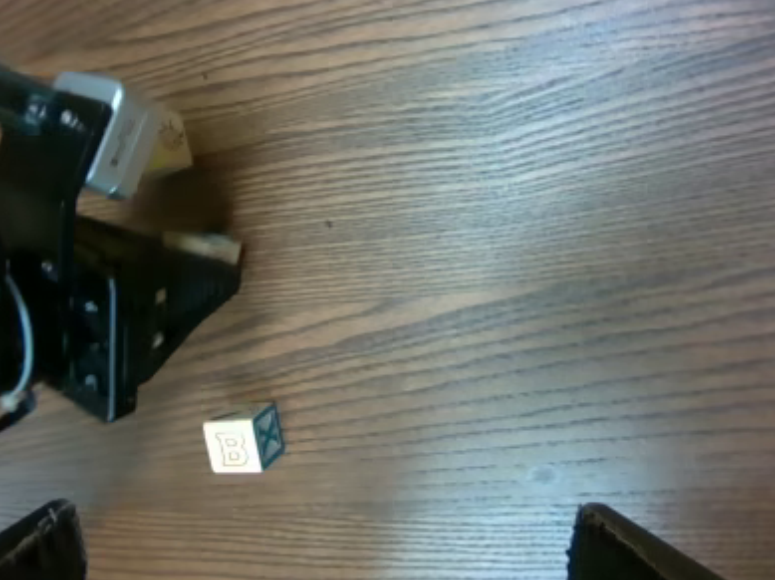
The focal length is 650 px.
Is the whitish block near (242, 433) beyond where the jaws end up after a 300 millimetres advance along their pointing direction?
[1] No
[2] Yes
1
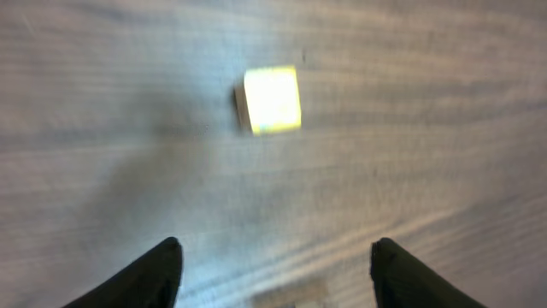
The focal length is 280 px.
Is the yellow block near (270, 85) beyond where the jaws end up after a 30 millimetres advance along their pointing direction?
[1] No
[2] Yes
2
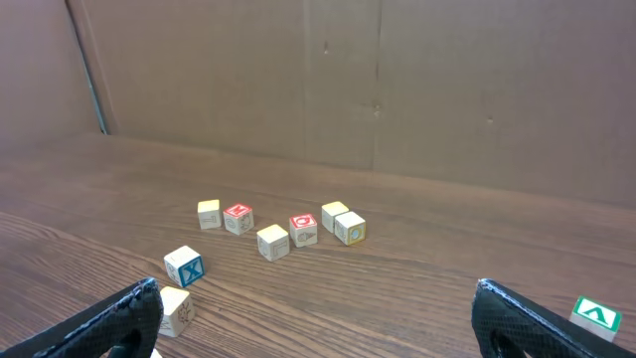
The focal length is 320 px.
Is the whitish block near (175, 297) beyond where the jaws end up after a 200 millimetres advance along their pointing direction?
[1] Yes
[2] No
2
